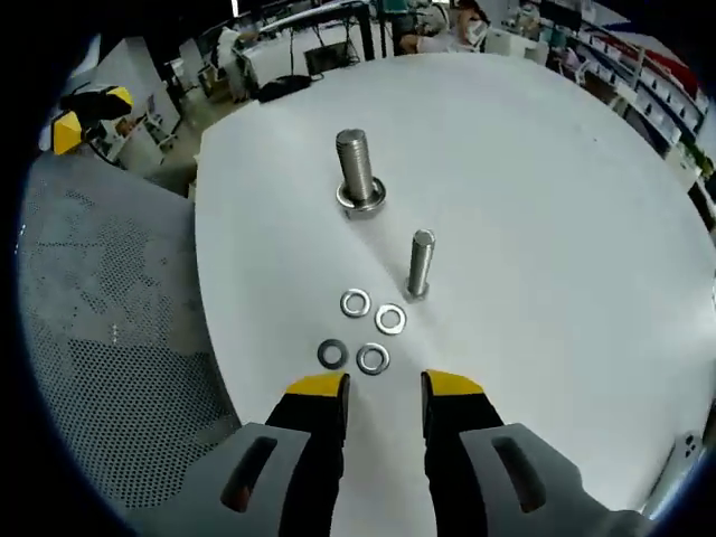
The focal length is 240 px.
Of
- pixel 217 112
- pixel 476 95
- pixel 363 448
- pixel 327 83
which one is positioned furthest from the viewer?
pixel 217 112

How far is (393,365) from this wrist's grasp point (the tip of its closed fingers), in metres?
0.002

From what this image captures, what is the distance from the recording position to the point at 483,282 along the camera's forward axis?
0.147 meters

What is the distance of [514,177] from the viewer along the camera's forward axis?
18.9 cm

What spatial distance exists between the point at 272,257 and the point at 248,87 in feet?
12.955

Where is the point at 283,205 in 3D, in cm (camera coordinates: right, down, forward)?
(-8.1, -5.7, 19.4)

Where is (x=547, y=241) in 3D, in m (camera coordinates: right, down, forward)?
(0.141, -0.023, 0.156)

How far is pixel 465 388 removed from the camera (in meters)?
0.084

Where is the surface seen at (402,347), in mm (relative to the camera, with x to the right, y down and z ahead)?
(16, 46, 134)

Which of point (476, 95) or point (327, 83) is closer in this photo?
point (476, 95)

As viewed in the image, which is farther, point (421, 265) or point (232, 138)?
point (232, 138)

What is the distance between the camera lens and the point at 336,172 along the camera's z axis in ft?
0.676

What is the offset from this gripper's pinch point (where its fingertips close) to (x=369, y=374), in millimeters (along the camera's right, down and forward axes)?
(-14, 5, 0)

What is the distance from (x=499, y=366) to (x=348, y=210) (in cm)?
14.8

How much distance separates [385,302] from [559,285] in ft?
0.437

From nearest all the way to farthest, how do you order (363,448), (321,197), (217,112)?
(363,448) < (321,197) < (217,112)

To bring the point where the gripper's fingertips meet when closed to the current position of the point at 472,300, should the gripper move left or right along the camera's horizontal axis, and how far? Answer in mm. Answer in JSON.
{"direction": "right", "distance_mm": 51}

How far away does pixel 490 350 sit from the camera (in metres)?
0.127

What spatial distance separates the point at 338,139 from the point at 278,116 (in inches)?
10.49

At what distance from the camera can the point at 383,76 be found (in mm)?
335

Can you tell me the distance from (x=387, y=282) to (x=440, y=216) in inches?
2.64

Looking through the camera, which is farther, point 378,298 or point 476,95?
point 476,95

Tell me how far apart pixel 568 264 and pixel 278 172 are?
0.285 m

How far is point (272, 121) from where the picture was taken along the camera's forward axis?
286 mm

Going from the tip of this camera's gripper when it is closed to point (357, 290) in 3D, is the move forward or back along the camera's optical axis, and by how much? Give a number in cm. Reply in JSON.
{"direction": "forward", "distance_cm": 2.3}

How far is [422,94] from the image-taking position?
28.1cm

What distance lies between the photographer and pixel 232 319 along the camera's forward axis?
0.150 metres
